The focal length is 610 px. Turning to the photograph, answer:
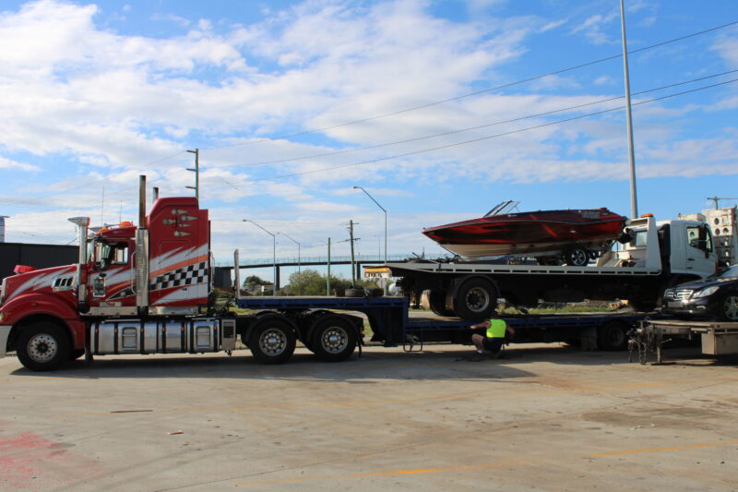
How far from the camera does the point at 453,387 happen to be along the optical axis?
1048cm

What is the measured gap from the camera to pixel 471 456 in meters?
6.12

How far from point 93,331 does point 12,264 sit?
883 inches

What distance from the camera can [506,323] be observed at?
1460cm

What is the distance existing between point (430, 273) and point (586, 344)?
4.97 meters

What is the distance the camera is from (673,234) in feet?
52.6

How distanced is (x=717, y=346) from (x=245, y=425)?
9.61m

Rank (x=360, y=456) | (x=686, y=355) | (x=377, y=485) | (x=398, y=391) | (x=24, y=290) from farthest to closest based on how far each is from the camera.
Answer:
(x=686, y=355)
(x=24, y=290)
(x=398, y=391)
(x=360, y=456)
(x=377, y=485)

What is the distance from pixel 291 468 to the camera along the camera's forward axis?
18.7ft

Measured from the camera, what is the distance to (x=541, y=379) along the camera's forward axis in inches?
448

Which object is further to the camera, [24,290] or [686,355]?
[686,355]

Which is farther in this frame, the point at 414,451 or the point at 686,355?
the point at 686,355

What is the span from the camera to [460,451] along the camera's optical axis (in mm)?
6312

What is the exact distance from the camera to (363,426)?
24.7ft

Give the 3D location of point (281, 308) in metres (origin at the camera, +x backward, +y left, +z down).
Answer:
(-13.16, 1.88, 1.35)

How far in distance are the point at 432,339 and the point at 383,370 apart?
213 cm

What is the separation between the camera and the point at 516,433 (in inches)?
282

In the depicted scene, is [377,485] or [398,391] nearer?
[377,485]

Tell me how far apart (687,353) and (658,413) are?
8706 millimetres

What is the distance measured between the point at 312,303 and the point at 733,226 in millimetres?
12197

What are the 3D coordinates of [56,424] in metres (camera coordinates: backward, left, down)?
(-7.51, 3.85, 2.19)

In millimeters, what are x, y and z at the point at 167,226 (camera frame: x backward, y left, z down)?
(-12930, 4274, -411)

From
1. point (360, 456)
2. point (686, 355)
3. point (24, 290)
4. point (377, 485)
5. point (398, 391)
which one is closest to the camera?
point (377, 485)
